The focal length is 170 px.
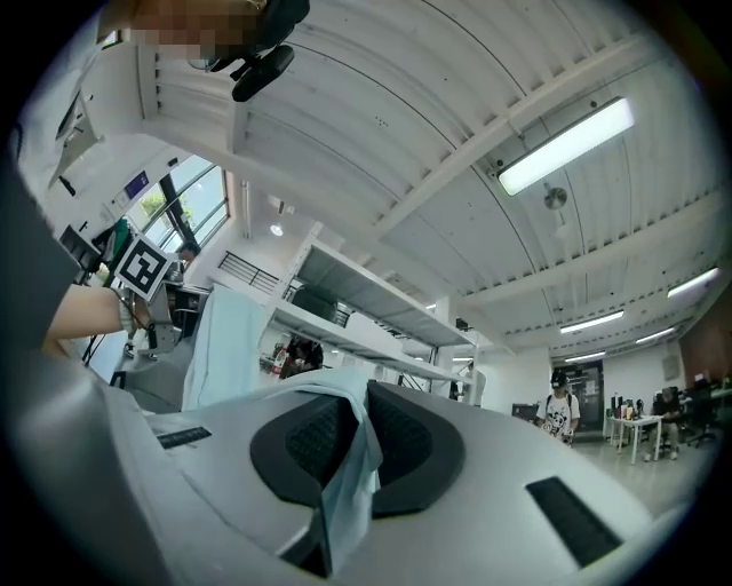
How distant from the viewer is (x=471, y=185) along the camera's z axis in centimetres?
128.3

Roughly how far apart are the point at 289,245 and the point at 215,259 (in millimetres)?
3057

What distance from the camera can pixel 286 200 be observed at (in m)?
1.710

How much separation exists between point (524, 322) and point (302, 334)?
4057 mm

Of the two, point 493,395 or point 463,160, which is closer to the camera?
point 463,160

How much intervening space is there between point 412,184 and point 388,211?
0.417 metres

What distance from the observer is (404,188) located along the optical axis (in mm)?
1535

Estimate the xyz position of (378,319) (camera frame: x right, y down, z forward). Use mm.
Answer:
(132, 304, 1829)

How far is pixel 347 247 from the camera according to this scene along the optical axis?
552.8 cm

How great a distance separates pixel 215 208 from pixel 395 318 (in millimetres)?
6567

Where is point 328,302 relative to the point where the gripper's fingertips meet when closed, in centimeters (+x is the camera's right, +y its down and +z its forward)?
(-23.5, 2.0, 100.8)

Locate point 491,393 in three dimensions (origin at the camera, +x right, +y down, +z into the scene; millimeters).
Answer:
(3473, 2810, 3736)

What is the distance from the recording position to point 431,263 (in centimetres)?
234.5

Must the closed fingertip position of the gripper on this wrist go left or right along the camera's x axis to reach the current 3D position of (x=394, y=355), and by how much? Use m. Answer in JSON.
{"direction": "right", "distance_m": 0.192}

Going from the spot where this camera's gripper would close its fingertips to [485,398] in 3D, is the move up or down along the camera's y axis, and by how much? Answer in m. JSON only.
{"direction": "down", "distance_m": 2.925}

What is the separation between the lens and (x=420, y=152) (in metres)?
1.194

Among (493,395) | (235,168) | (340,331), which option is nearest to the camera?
(340,331)

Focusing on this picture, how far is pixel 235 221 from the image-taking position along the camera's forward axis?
5.534 m

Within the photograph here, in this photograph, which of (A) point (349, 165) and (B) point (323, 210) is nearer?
(A) point (349, 165)

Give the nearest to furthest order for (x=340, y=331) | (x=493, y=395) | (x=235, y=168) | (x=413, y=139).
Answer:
(x=340, y=331), (x=413, y=139), (x=235, y=168), (x=493, y=395)

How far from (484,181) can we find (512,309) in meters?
2.499

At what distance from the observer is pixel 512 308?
2542 mm

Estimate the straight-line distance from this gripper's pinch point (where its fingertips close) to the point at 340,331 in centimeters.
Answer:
85.4

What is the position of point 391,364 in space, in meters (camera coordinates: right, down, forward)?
(0.239, 0.669, 1.502)

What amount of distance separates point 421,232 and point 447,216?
373mm

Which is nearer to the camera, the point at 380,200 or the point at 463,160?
the point at 463,160

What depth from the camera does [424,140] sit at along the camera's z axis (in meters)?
1.093
